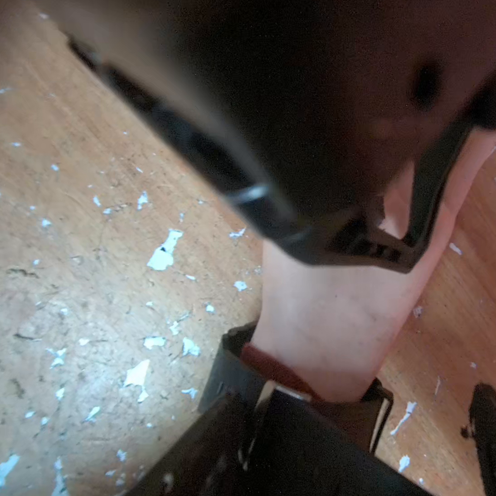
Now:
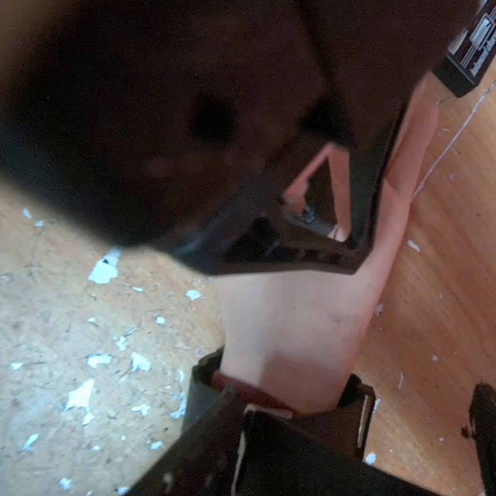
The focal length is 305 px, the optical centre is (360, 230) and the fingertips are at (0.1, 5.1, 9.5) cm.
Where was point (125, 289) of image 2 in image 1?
[179, 276]
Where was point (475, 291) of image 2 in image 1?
out of view
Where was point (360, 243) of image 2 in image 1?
[418, 241]
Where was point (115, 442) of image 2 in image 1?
[166, 421]
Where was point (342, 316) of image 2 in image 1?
[379, 315]
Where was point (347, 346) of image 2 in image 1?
[380, 346]
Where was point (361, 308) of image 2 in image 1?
[398, 309]
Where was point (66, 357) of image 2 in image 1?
[126, 337]
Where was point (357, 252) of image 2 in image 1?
[414, 251]
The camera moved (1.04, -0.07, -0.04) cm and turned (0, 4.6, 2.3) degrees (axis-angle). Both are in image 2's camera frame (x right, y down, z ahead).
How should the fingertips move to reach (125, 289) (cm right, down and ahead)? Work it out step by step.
Same point in image 1: (179, 276)
Lens distortion: small
Corrected for the turn = (179, 276) rotated by (0, -4.6, -2.3) degrees = (146, 287)
Disparity in x = 146 - 125 = 21 px
Pixels from centre = 146 - 360 = -214 px
Depth = (focal length * move right - pixels from centre * move ahead) / disparity = (305 * 1.04 - (-214) * (-0.04)) / 21 = (317.2 - 8.56) / 21 = 308.64 / 21 = 14.7 cm
Right of the camera ≈ -11.4 cm
Down from the camera ≈ 2.7 cm
Offset = (right, down, depth) - fingertips = (-11.4, 2.7, 14.7) - (0.1, 5.1, 9.5) = (-11.5, -2.4, 5.2) cm
Would the fingertips close on that exact spot? no
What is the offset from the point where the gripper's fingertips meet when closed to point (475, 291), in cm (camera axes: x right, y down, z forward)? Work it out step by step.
Same point in image 1: out of view, so can't triangulate
Depth by eye ≈ 21.0 cm
Right of the camera ≈ 7.9 cm
Down from the camera ≈ 3.9 cm
Offset = (right, down, depth) - fingertips = (7.9, 3.9, 21.0) - (0.1, 5.1, 9.5) = (7.8, -1.2, 11.5) cm
Would the fingertips close on that exact spot? no
